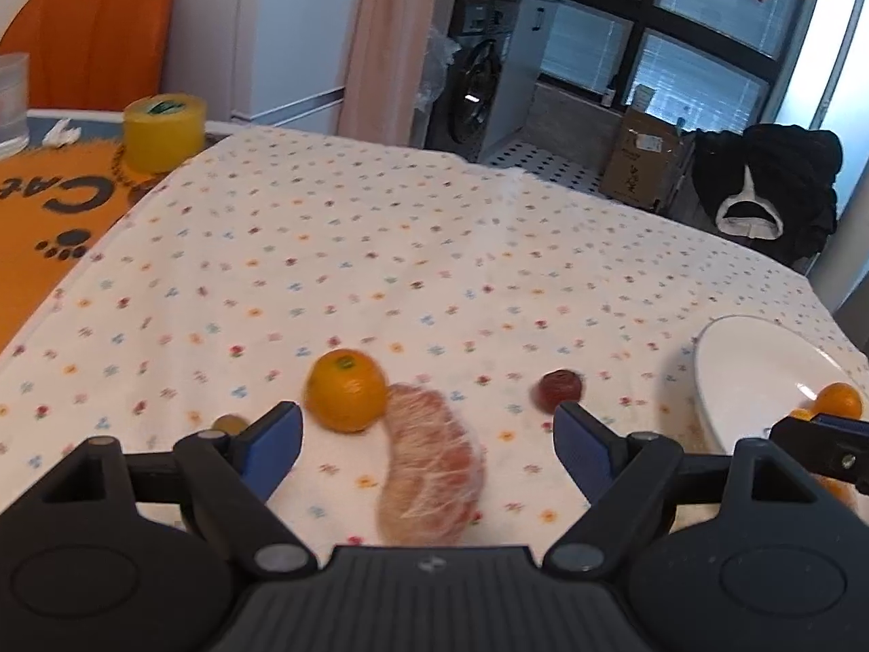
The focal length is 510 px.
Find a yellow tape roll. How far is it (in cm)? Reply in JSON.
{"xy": [165, 125], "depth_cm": 37.9}
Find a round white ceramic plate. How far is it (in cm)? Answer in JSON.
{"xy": [757, 371], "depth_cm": 32.0}
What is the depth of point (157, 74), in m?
0.780
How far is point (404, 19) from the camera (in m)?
1.100
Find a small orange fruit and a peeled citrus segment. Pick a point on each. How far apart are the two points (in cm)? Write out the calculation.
Small orange fruit: at (346, 383), depth ~ 22.5 cm
Peeled citrus segment: at (429, 496), depth ~ 20.3 cm
Gap in the image plane ~ 5.9 cm
Depth gap = 22.5 - 20.3 = 2.2 cm
Total distance = sqrt(gap in the image plane**2 + depth gap**2) = sqrt(5.9**2 + 2.2**2) = 6.3 cm
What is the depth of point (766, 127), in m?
1.078
